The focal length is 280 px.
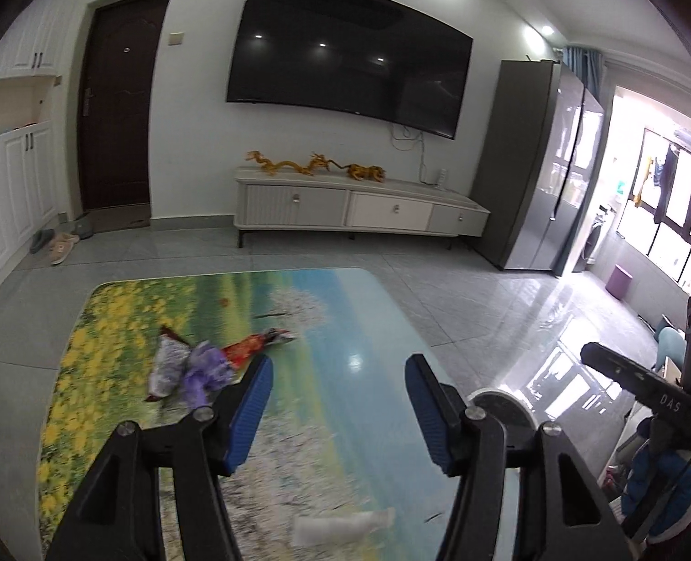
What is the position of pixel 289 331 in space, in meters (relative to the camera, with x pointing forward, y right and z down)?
(0.382, -0.078, 0.071)

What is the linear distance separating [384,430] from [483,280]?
1.768 m

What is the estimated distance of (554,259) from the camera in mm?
2162

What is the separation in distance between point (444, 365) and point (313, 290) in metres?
0.783

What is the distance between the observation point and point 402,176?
1.942m

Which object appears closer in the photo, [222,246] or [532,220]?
[222,246]

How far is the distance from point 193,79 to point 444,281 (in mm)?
1970

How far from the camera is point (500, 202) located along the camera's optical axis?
6.269 ft

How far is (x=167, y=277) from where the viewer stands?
45.7cm

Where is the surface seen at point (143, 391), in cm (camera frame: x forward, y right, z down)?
(26.4, -25.3, 13.8)

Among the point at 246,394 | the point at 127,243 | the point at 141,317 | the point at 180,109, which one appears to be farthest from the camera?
the point at 127,243

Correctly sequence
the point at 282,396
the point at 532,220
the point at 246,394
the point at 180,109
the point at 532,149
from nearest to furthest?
the point at 246,394 < the point at 282,396 < the point at 180,109 < the point at 532,149 < the point at 532,220

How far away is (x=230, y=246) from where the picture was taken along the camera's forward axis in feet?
5.071

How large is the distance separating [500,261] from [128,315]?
7.454 ft

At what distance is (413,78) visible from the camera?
1.472m

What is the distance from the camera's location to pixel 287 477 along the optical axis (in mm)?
230

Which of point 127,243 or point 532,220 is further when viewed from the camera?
point 532,220

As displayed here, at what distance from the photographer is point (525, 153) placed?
1.598m

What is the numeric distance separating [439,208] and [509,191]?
0.632 m

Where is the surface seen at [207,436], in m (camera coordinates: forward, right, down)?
(0.066, -0.040, 0.046)

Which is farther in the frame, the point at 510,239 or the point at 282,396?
the point at 510,239

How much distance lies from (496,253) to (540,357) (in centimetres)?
104.8

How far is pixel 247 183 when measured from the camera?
1.351 metres
